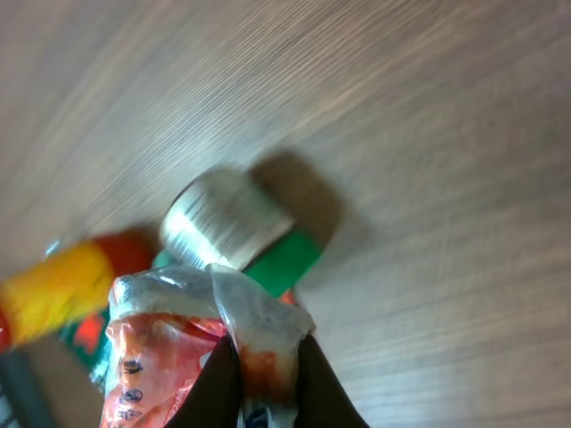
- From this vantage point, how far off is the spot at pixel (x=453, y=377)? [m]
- roughly 0.240 m
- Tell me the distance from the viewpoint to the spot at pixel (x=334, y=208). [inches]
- roughly 9.8 in
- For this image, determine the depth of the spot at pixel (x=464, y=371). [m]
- roughly 0.236 m
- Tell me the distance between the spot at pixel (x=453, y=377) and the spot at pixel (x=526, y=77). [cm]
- roughly 17.4 cm
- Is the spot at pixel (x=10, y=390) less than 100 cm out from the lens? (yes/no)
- yes
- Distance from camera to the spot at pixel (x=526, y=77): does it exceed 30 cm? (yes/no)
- no
